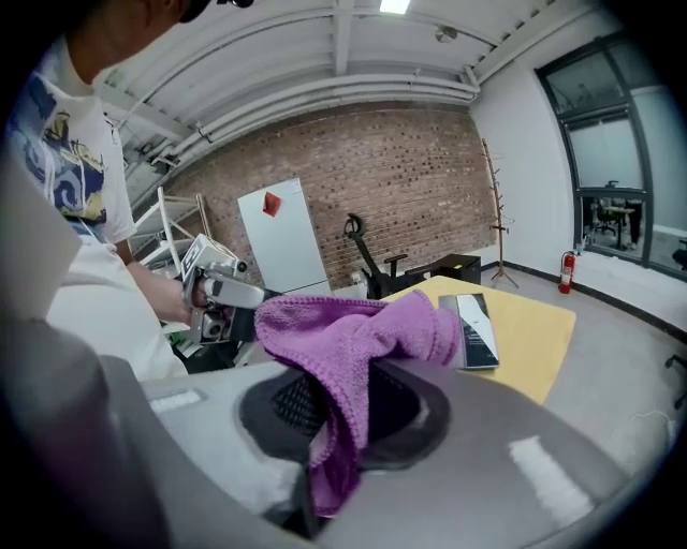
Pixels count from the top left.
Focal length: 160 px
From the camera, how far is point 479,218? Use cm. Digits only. 178.8
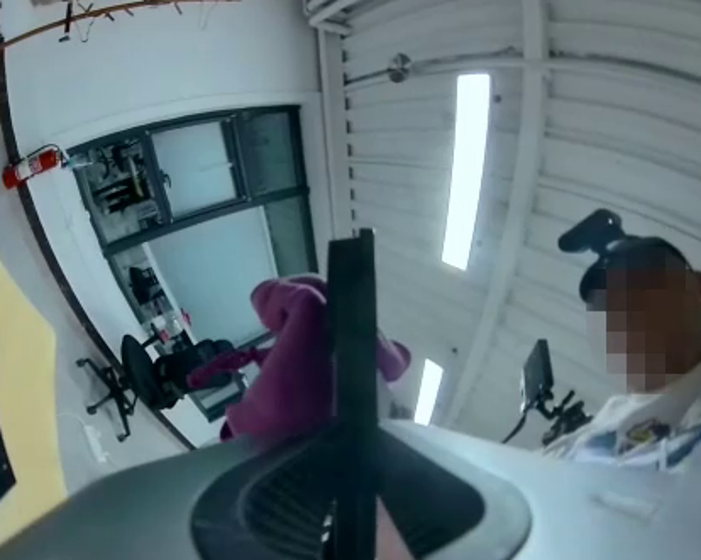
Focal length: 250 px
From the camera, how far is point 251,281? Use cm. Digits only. 278.5
